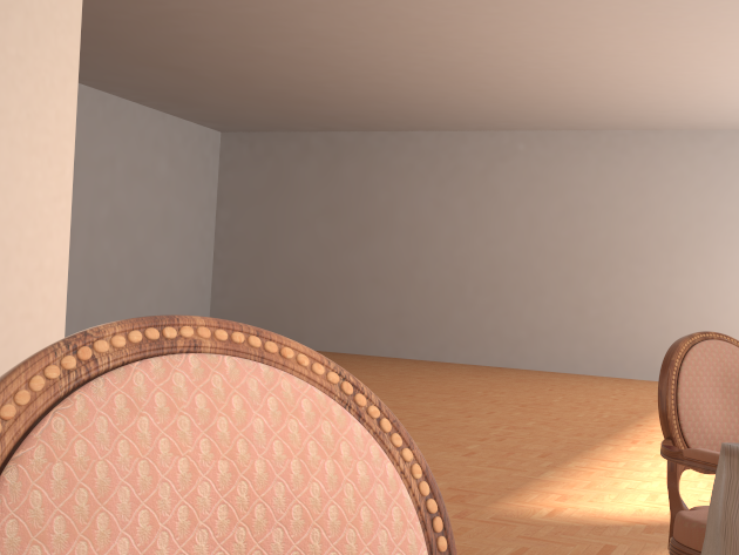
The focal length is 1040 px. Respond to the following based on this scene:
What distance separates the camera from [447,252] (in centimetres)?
1824

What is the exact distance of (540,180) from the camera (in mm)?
17700

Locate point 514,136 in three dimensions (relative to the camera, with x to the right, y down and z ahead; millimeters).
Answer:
(2435, -2358, 17901)

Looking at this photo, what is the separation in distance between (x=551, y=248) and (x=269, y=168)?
5.56 m

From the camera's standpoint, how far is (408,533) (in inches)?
27.6

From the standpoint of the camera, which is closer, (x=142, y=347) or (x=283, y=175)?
(x=142, y=347)

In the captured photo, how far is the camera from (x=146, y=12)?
11766mm

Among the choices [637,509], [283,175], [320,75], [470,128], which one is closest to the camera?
[637,509]

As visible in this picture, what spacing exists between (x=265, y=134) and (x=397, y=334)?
4.58m

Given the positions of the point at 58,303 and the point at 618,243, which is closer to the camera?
the point at 58,303

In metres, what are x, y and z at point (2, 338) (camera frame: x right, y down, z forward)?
(-1.36, 0.23, 3.81)

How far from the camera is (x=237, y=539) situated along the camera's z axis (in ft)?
2.09

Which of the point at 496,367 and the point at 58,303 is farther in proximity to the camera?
the point at 496,367

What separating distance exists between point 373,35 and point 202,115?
680cm

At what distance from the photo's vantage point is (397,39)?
12297 millimetres

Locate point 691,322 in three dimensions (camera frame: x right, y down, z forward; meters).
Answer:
(5.09, 0.72, 16.66)

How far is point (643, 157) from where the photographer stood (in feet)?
56.1

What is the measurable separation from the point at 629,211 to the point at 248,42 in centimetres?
731

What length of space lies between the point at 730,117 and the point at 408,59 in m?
5.40

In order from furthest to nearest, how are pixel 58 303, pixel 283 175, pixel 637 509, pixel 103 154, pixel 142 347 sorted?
pixel 283 175
pixel 103 154
pixel 637 509
pixel 58 303
pixel 142 347

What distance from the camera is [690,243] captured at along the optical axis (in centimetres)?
1674

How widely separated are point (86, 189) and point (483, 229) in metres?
6.65

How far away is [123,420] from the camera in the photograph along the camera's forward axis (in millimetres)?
613
